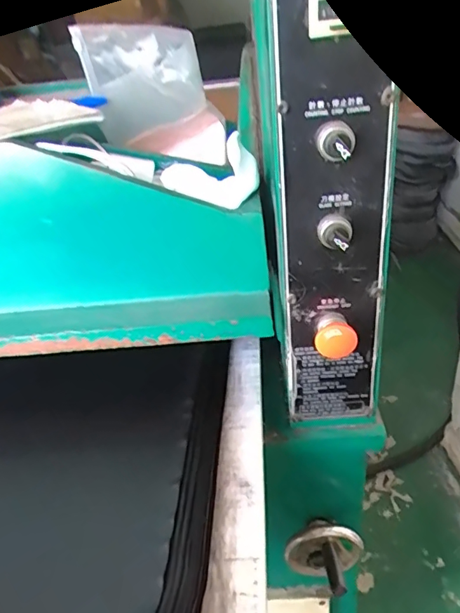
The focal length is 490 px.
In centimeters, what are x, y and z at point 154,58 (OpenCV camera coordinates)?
(-8.8, -29.0, 57.5)

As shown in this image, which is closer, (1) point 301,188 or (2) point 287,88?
(2) point 287,88

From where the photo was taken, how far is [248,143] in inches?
21.91

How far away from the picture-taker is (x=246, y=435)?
1.684 ft

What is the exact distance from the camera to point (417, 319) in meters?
2.391

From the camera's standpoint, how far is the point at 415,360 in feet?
7.615

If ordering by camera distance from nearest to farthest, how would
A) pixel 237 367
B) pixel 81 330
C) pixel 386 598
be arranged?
pixel 81 330
pixel 237 367
pixel 386 598

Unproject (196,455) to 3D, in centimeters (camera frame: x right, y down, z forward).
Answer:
(-3.2, 13.9, 45.6)

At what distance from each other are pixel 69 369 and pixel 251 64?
1.213 ft

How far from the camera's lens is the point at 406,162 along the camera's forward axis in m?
2.591

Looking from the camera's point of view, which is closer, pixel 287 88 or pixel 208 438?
pixel 287 88

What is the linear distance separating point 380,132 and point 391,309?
2111mm

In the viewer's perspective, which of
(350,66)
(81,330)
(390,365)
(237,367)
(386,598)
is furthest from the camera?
(390,365)

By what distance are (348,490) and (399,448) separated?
1266 millimetres

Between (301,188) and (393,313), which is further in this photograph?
(393,313)

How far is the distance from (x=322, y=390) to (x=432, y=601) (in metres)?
1.107

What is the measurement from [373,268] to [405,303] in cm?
207.7

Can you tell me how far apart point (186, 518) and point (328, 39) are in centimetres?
38.9

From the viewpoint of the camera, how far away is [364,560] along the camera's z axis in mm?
1421

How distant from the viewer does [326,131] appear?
0.390 meters

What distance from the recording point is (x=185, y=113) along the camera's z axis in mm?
612

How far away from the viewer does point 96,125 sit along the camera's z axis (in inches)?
23.62

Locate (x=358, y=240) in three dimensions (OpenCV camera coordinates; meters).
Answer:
(0.116, -0.060, 0.444)
